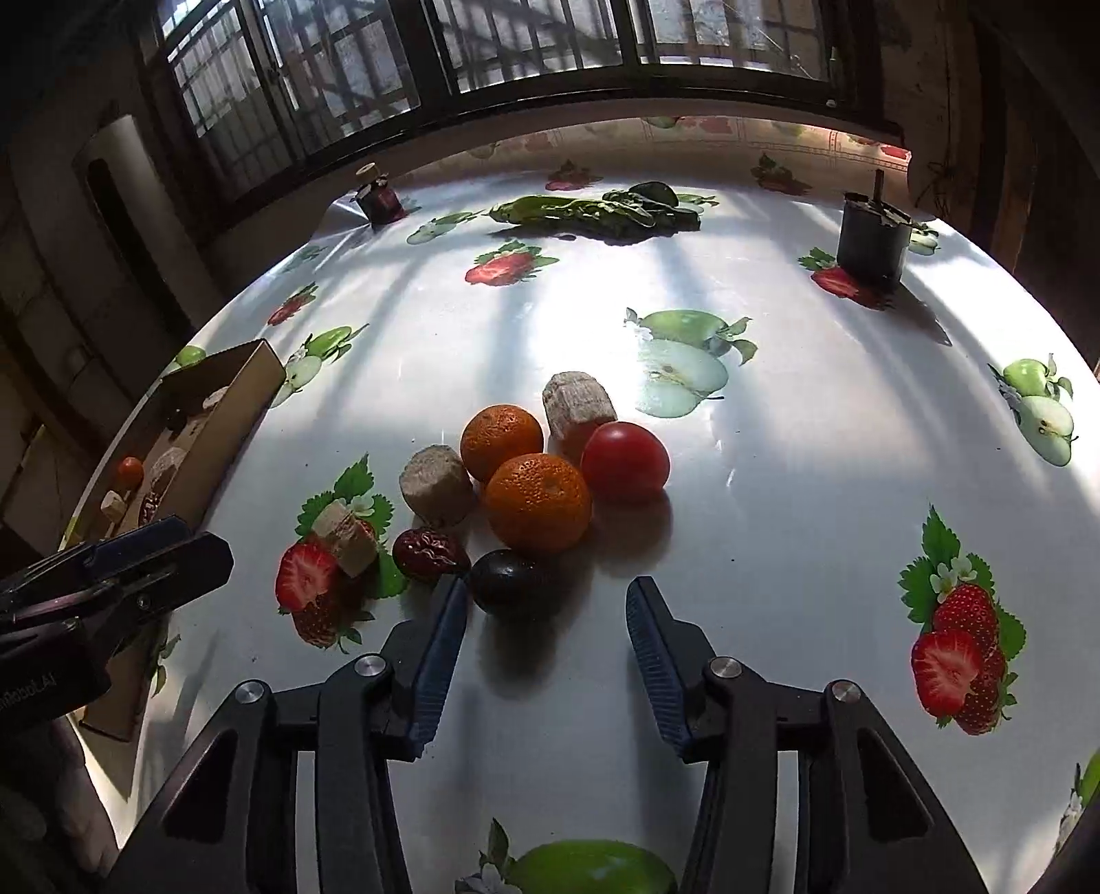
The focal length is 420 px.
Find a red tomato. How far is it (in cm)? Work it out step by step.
Position in the image: (626, 461)
Edge pixels: (581, 454), (668, 476)
Size in pixels = √((668 − 581)² + (476 − 454)²) = 90 px
True size ≈ 3.2 cm
Depth = focal length × true size ÷ size in pixels = 420 × 3.2 ÷ 90 = 14.9 cm
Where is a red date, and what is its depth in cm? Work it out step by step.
Position in the image: (428, 552)
Edge pixels: (422, 581), (439, 532)
Size in pixels = √((439 − 422)² + (581 − 532)²) = 52 px
True size ≈ 1.8 cm
Depth = focal length × true size ÷ size in pixels = 420 × 1.8 ÷ 52 = 14.5 cm
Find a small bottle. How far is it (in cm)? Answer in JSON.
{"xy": [377, 197], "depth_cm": 49.2}
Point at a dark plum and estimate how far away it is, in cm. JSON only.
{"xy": [513, 582], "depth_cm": 12.4}
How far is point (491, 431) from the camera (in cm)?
15.7
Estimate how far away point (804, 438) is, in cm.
15.7
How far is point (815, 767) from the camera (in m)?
0.054
